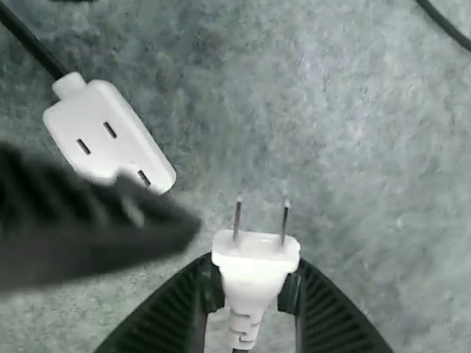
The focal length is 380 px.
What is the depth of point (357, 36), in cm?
17.2
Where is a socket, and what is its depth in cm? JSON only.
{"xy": [105, 141], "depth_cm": 14.9}
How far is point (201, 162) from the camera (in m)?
0.176
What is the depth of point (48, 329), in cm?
18.5
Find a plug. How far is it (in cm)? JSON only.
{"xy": [254, 252], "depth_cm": 11.1}
